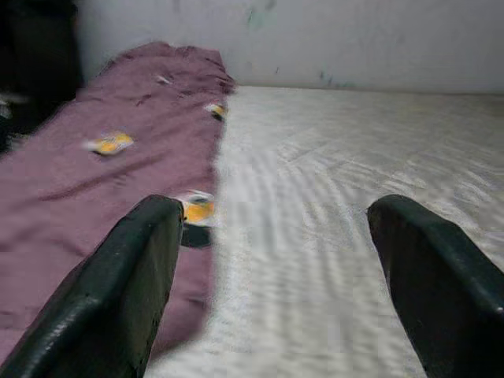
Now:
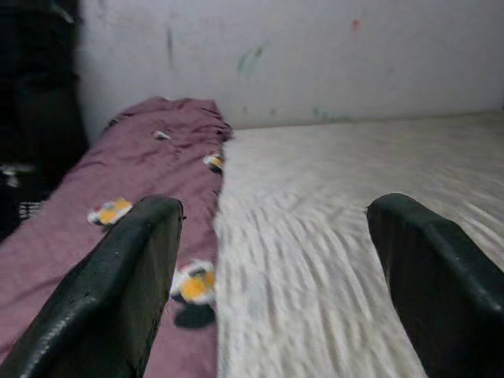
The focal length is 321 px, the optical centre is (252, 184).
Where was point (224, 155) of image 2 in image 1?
[225, 105]
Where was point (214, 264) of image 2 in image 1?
[214, 197]
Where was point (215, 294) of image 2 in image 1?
[214, 221]
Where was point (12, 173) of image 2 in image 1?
[5, 103]
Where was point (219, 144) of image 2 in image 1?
[221, 95]
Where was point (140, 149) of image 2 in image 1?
[141, 90]
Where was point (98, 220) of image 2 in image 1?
[97, 150]
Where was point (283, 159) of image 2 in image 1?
[286, 115]
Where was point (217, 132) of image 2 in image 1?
[220, 84]
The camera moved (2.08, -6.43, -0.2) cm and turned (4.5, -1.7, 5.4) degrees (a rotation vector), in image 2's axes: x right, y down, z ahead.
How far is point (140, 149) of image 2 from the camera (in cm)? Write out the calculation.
In image 1: (141, 90)
Lens distortion: small
With the camera's turn undone = (141, 90) rotated by (-4.5, 1.7, -5.4) degrees = (147, 128)
Disparity in y = 128 - 149 = -21 px
Pixels from centre = 128 - 184 = -56 px
Depth = (focal length * move down - pixels from centre * move ahead) / disparity = (321 * (-6.43) - (-56) * (-0.2)) / (-21) = (-2064.03 - 11.2) / (-21) = -2075.23 / (-21) = 98.8 cm
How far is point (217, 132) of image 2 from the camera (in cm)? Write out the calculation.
In image 1: (220, 84)
Lens distortion: small
With the camera's turn undone = (220, 84) rotated by (-4.5, 1.7, -5.4) degrees = (222, 114)
Disparity in y = 114 - 132 = -18 px
Pixels from centre = 114 - 184 = -70 px
Depth = (focal length * move down - pixels from centre * move ahead) / disparity = (321 * (-6.43) - (-70) * (-0.2)) / (-18) = (-2064.03 - 14) / (-18) = -2078.03 / (-18) = 115.4 cm
